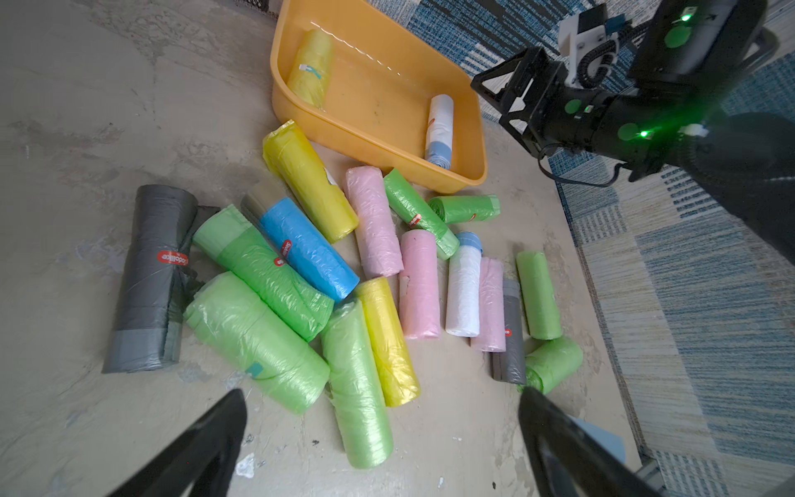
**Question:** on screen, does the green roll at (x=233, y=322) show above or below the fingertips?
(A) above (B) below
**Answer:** A

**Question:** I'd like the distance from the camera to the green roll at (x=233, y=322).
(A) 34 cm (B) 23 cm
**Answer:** B

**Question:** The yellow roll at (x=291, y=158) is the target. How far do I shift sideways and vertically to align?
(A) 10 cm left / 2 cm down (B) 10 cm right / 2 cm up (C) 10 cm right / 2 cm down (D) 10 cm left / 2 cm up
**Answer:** D

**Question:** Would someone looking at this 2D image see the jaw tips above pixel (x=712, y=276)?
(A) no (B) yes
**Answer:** A

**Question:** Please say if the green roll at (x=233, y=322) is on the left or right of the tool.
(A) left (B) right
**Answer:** A

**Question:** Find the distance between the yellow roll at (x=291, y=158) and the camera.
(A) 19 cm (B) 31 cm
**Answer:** B

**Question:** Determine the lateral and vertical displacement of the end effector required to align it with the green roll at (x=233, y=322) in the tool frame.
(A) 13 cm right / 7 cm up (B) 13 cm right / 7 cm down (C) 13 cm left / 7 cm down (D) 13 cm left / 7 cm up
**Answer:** C

